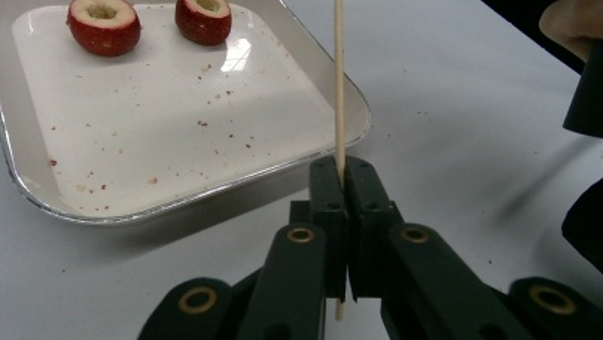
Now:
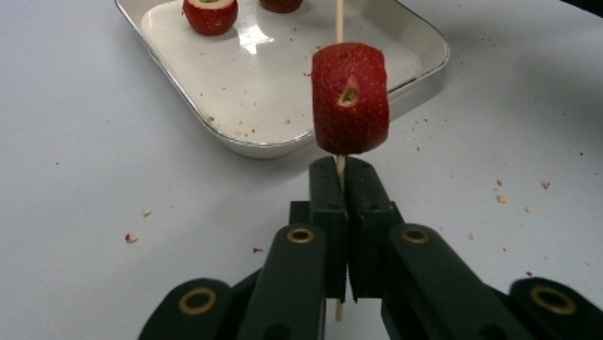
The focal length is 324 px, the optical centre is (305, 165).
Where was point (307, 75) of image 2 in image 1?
[202, 124]
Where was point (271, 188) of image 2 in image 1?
[98, 269]
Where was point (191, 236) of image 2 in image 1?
out of view
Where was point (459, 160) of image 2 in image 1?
hidden
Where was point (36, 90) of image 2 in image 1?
out of view
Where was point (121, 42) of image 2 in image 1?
out of view
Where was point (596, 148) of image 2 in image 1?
[505, 257]
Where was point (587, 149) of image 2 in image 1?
[496, 257]
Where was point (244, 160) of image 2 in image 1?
[78, 224]
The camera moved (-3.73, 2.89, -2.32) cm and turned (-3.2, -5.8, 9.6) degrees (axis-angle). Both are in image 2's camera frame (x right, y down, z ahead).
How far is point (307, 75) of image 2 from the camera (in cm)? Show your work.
Match in image 1: (202, 124)
Lens distortion: small
With the camera's turn undone = (202, 124) rotated by (3.2, 5.8, -9.6) degrees = (230, 122)
Shift in x = 230 - 307 = -77 px
Pixels from centre = 230 - 305 = -75 px
Depth = (focal length · move right - pixels from centre · move ahead) / shift = (324 · (-3.73) - (-75) · (-2.32)) / (-77) = (-1208.52 - 174) / (-77) = -1382.52 / (-77) = 18.0 cm
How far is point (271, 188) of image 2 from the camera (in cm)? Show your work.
Match in image 1: (98, 269)
Lens distortion: small
With the camera's turn undone = (98, 269) rotated by (3.2, 5.8, -9.6) degrees = (161, 272)
Shift in x = 161 - 271 = -110 px
Pixels from centre = 161 - 305 = -144 px
Depth = (focal length · move right - pixels from centre · move ahead) / shift = (324 · (-3.73) - (-144) · (-2.32)) / (-110) = (-1208.52 - 334.08) / (-110) = -1542.6 / (-110) = 14.0 cm
